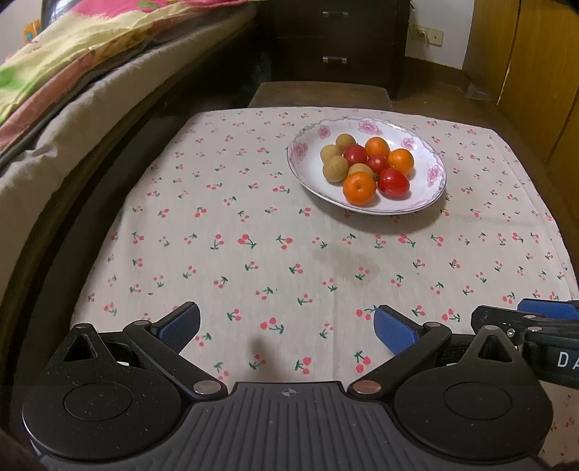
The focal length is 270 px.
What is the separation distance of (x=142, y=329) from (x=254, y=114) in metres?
0.424

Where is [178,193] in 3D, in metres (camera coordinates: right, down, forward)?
(-0.137, -0.063, 0.312)

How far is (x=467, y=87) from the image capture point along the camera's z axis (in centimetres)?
104.8

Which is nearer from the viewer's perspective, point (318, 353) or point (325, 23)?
point (318, 353)

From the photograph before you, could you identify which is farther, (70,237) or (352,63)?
(352,63)

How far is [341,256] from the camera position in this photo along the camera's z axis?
257 millimetres

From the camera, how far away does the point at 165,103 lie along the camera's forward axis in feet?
1.221

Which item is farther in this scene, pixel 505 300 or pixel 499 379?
pixel 505 300

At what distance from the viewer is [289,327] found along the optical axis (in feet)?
0.721

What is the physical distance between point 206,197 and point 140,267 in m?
0.112

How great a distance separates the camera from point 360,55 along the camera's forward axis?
863mm

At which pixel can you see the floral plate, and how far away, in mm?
(432,188), 268 mm

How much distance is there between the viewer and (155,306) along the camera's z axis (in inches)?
9.02

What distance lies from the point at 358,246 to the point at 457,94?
1445 millimetres

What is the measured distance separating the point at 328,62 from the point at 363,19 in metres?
0.246

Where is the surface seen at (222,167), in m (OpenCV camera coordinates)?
(-0.089, -0.102, 0.342)

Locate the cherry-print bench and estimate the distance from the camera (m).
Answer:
[224,231], 0.278 m

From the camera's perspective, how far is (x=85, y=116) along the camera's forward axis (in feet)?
0.726

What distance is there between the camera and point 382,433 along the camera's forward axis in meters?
0.044
